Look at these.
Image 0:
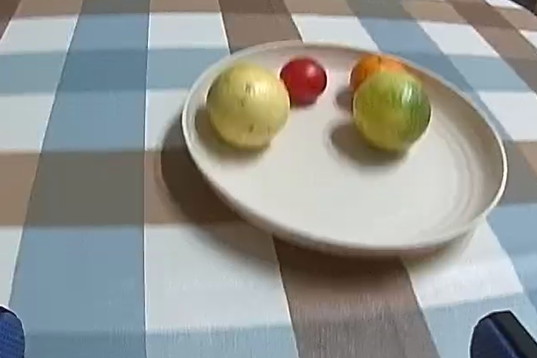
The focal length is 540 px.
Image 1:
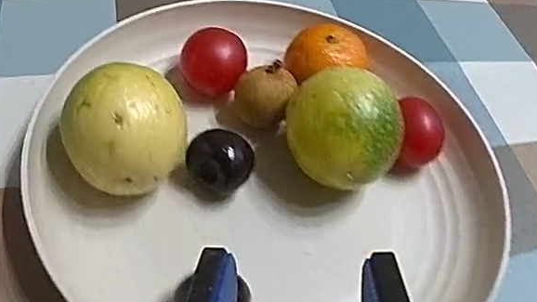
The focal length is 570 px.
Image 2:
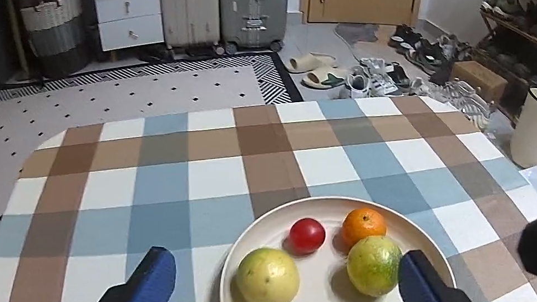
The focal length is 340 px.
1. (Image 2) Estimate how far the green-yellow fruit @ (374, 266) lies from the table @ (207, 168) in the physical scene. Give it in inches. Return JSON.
{"value_in": 11}
